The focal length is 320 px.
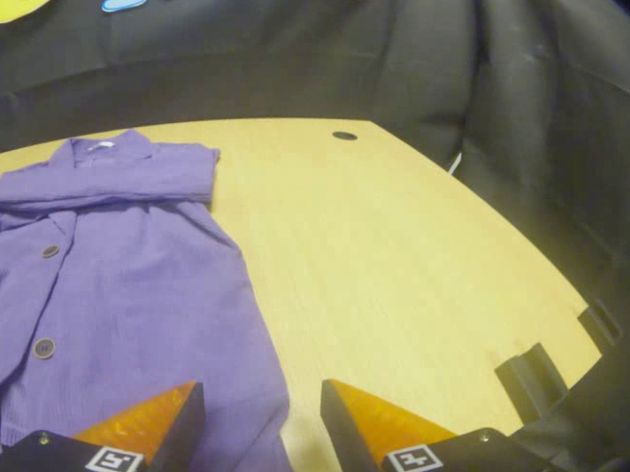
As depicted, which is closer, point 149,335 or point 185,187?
point 149,335

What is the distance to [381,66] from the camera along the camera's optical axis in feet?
2.23

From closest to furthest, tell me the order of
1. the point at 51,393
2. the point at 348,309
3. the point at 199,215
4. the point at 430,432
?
the point at 430,432
the point at 51,393
the point at 348,309
the point at 199,215

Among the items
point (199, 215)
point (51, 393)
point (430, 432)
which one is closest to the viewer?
point (430, 432)

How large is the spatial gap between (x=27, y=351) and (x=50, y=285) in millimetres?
80

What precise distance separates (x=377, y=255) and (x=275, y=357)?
0.17 metres

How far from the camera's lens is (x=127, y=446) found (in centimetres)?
6.5

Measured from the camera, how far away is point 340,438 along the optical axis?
10.4 cm

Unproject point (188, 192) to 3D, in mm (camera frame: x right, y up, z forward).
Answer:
(-145, 58, 329)

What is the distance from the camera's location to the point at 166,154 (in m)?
0.44

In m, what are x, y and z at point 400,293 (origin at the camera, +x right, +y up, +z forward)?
(0.084, -0.062, 0.284)

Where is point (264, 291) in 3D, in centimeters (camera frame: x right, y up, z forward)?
(-4.4, -5.6, 26.4)

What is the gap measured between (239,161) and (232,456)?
456 millimetres

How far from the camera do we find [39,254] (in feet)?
0.75

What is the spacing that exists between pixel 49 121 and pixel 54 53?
0.689ft

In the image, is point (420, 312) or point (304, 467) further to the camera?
point (420, 312)

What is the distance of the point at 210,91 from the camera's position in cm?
61.1

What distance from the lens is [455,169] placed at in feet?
2.65

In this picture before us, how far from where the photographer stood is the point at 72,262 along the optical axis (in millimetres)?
234

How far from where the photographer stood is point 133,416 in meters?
0.09

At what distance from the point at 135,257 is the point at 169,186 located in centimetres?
12.0

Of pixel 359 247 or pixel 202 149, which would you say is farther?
pixel 202 149

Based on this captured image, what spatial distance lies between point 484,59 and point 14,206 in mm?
1007
